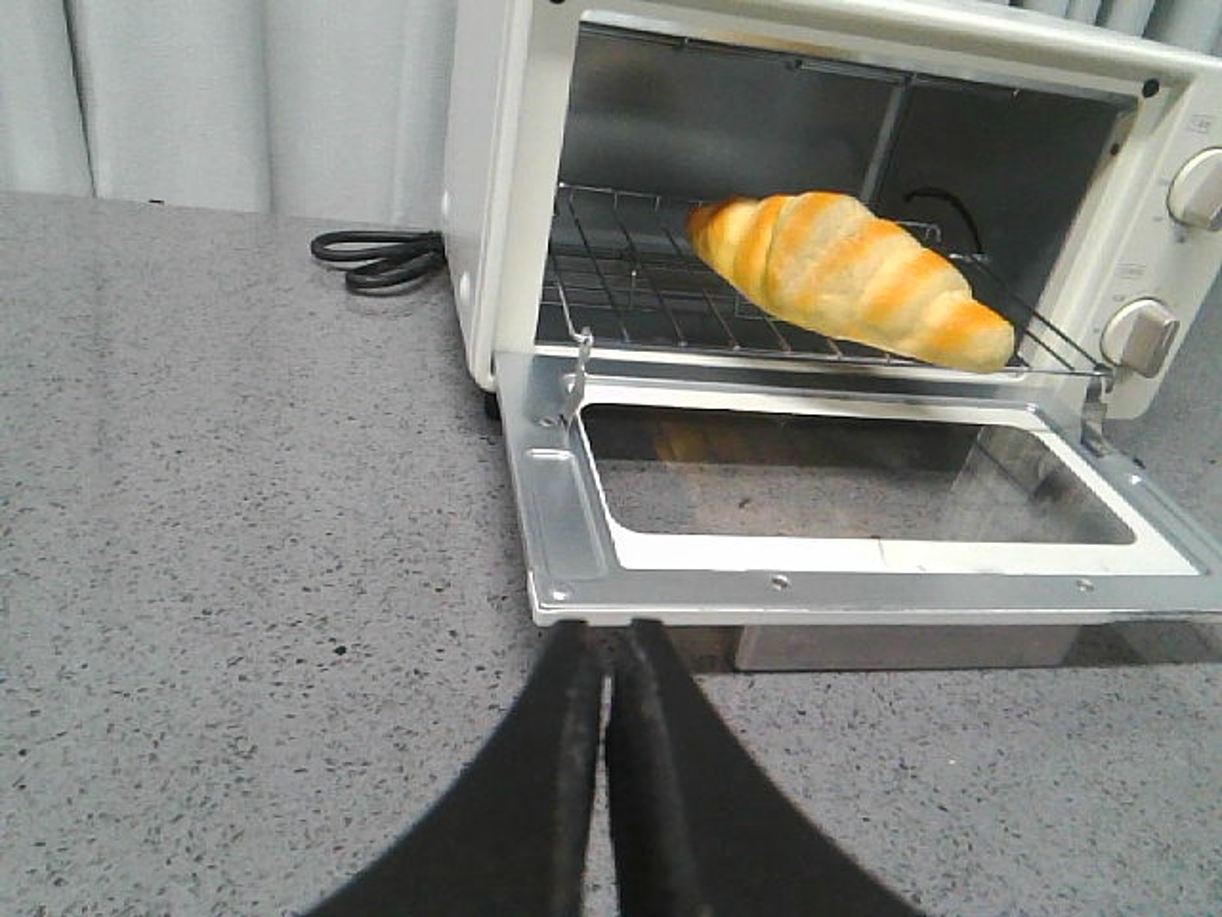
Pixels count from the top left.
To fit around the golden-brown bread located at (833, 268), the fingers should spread 53mm.
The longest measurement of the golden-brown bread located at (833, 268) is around 150mm.
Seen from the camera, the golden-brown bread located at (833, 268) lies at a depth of 385mm.
